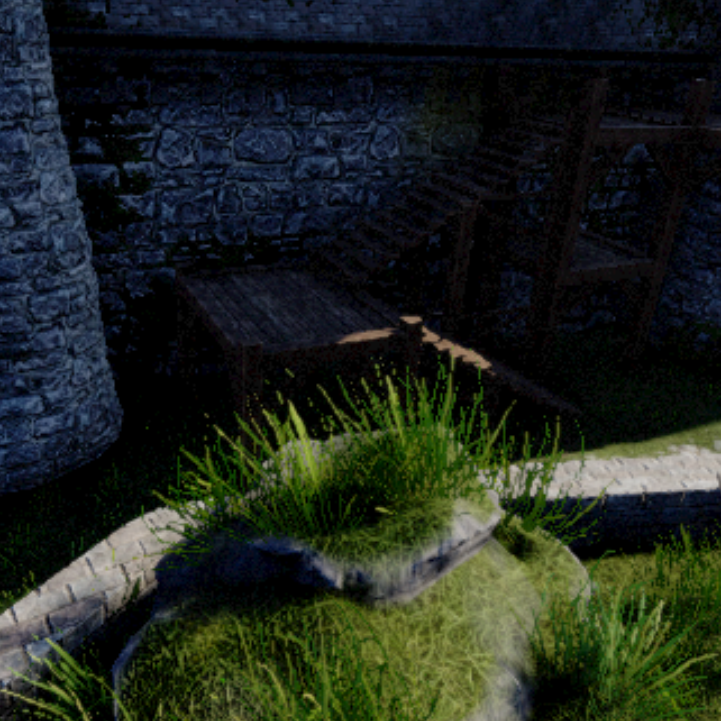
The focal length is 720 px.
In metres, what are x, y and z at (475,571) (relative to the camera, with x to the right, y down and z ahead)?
(0.67, 1.26, 4.45)

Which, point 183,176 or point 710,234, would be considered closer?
point 183,176

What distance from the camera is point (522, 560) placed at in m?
5.01

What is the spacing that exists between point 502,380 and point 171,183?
7953mm

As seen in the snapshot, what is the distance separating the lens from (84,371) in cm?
1281

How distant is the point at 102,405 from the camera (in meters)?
13.5

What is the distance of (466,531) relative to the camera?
4.33 m

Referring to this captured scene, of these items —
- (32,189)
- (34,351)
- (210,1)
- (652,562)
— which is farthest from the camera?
(210,1)

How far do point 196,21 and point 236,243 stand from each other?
4749mm

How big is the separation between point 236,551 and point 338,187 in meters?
13.5

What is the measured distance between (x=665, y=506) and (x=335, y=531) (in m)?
3.62

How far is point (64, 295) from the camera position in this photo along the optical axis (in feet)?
39.2

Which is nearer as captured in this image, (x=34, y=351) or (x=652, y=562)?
(x=652, y=562)

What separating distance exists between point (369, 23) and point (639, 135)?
6148mm

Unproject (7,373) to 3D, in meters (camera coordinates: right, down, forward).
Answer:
(-6.13, 0.21, 11.98)

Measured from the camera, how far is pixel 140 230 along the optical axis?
1489cm

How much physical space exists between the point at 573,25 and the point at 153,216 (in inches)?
429

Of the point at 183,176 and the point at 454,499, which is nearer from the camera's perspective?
the point at 454,499

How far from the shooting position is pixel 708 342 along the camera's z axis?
1946 centimetres

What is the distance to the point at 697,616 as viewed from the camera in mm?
4779

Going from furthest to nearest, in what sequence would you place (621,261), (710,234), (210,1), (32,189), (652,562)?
(710,234) → (621,261) → (210,1) → (32,189) → (652,562)

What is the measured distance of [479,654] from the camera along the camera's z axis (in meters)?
4.03

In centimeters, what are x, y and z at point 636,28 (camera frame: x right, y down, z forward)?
(676, -830, 1818)
